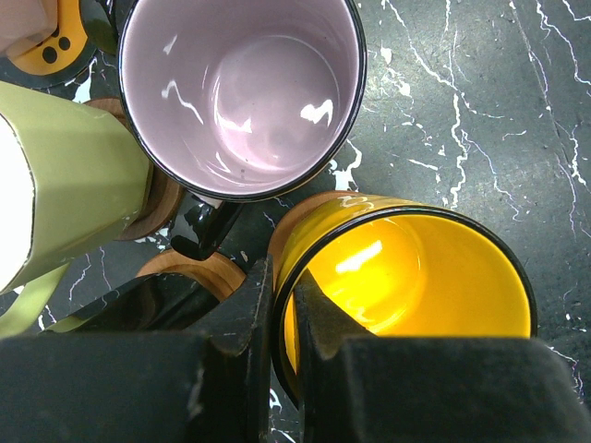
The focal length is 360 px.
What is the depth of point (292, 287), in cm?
11.5
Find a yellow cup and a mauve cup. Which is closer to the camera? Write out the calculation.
Yellow cup: pixel (413, 269), depth ≈ 17.3 cm
Mauve cup: pixel (243, 91), depth ≈ 20.8 cm
Depths: 17.3 < 20.8
Closer to the camera: yellow cup
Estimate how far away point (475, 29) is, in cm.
19.7
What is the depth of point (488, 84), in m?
0.20
